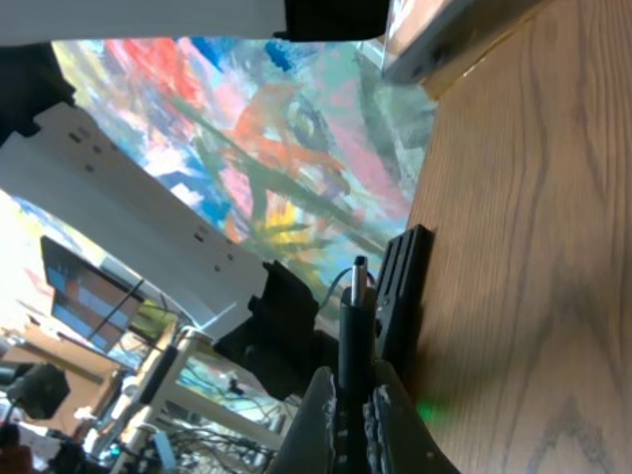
Is pixel (311, 181) out past 70 centimetres from the camera? True or false?
Answer:
true
how far away is pixel (318, 165) from the camera in this shot
Give it in cm. Leave out the unit.
Answer:
99.5
i need the depth for pixel (189, 55)
Give it in cm. Leave out the unit.
Answer:
88.3
how far pixel (511, 235) from pixel (264, 170)
Give it in cm. Leave out the unit.
Answer:
77.0
Estimate the distance between the camera and pixel (511, 235). Give it in cm. Leave out the unit.
Answer:
38.0
